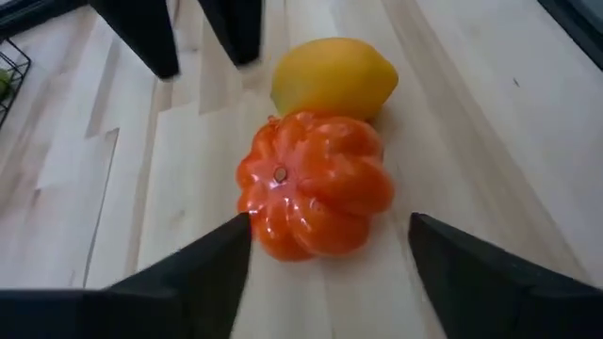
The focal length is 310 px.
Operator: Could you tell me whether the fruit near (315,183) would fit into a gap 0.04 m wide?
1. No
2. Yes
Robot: 1
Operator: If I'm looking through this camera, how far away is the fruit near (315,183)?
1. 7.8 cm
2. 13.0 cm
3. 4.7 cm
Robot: 2
